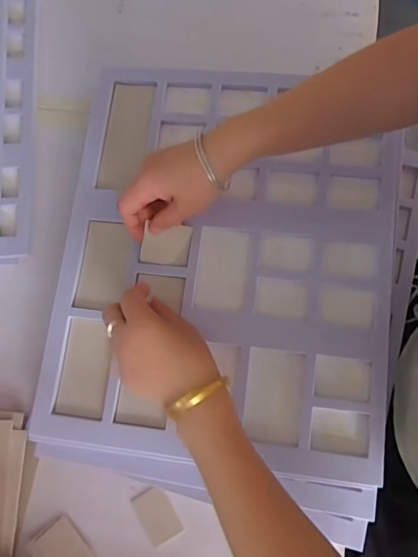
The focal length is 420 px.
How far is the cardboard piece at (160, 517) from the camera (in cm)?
45.4
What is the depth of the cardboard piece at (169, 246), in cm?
45.2
